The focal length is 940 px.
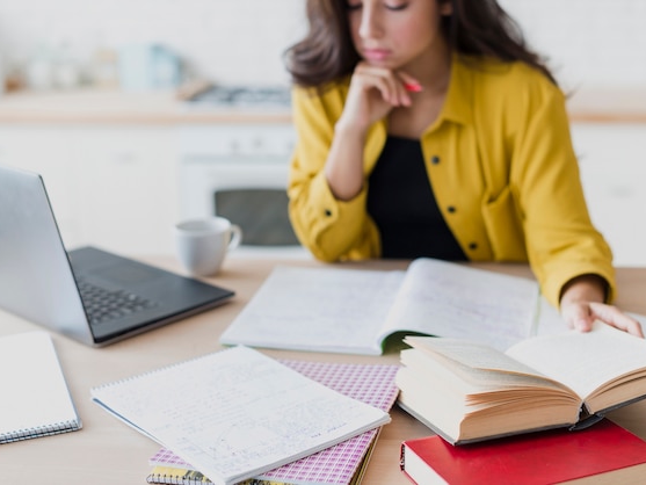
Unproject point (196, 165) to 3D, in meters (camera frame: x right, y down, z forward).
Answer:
(-0.40, -0.24, 2.98)

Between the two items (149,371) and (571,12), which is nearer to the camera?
(149,371)

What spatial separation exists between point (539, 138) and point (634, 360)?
0.76m

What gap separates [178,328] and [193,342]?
60 millimetres

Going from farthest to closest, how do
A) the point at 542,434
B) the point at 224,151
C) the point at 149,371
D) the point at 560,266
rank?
the point at 224,151
the point at 560,266
the point at 149,371
the point at 542,434

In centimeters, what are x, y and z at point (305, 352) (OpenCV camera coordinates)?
(-2, 15, 128)

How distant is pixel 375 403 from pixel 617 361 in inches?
11.0

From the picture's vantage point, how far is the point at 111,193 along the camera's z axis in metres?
3.11

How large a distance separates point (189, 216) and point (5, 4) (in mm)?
1224

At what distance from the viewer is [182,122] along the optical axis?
2.95 meters

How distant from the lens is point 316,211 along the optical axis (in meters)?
1.75

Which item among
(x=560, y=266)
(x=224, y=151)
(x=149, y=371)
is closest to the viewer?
(x=149, y=371)

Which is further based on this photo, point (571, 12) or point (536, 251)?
point (571, 12)

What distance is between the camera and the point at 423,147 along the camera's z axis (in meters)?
1.83

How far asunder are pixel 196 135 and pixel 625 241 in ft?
4.55

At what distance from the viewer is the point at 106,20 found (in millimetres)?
3533

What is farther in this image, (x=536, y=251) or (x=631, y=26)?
(x=631, y=26)

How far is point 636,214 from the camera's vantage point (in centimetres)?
290

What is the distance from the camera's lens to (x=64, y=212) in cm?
316

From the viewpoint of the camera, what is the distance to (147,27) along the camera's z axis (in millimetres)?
3516

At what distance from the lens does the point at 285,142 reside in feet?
9.58

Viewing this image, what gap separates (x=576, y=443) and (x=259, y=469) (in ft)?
1.06

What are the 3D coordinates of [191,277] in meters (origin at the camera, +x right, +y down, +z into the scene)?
(-0.22, 0.06, 1.56)
